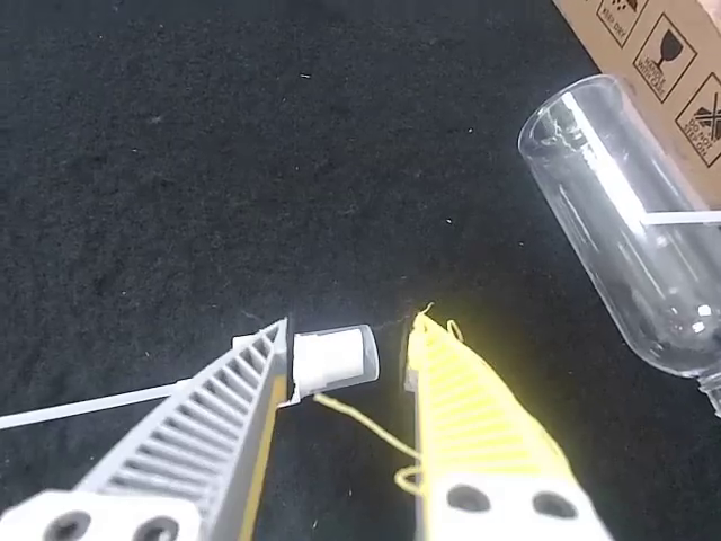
Of pixel <446, 397> and pixel <18, 271>, the lower depth value goes to pixel <446, 397>.
The range from the camera to pixel <491, 70> is 0.252 metres.
Between pixel <347, 343> and pixel <239, 36>, the one more in the foreground is pixel <347, 343>.
By my estimate, pixel <110, 438> is 0.167 metres from the camera.
The image puts pixel <325, 357> at a depth of 0.160 metres.
